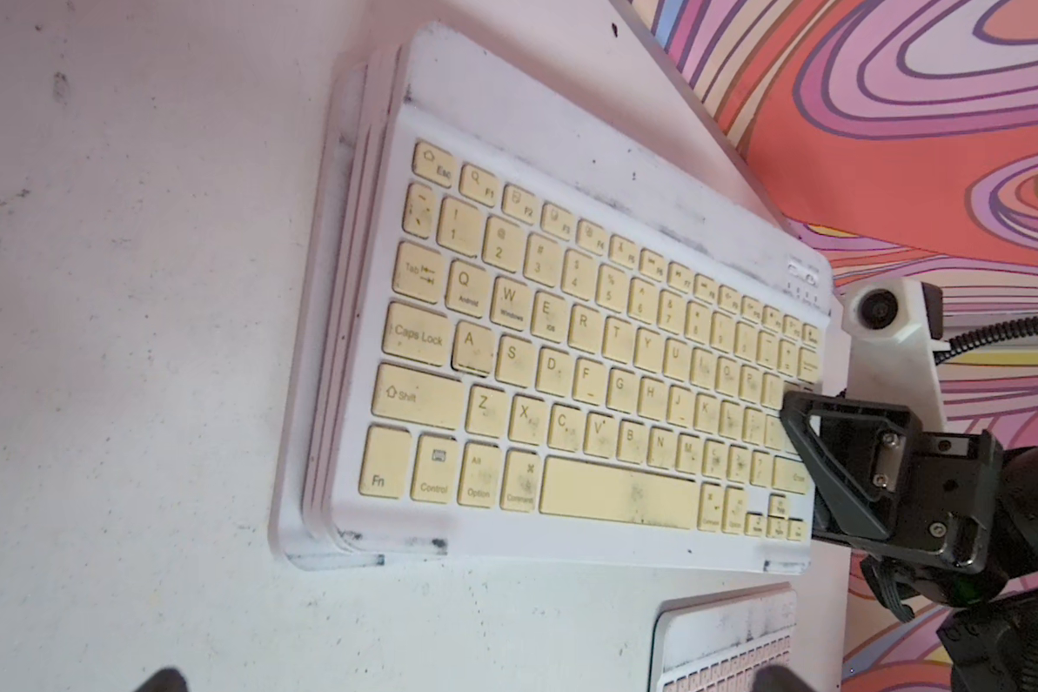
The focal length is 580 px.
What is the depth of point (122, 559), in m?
0.14
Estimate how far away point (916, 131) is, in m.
0.41
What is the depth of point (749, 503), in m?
0.28
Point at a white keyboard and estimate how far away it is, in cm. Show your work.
Location: (561, 368)
Endpoints: (548, 557), (586, 115)
Size in pixels = √((586 - 548)² + (557 - 115)²) = 444 px
Real size ≈ 15.4 cm
Depth = focal length × real size / size in pixels = 580 × 15.4 / 444 = 20.1 cm
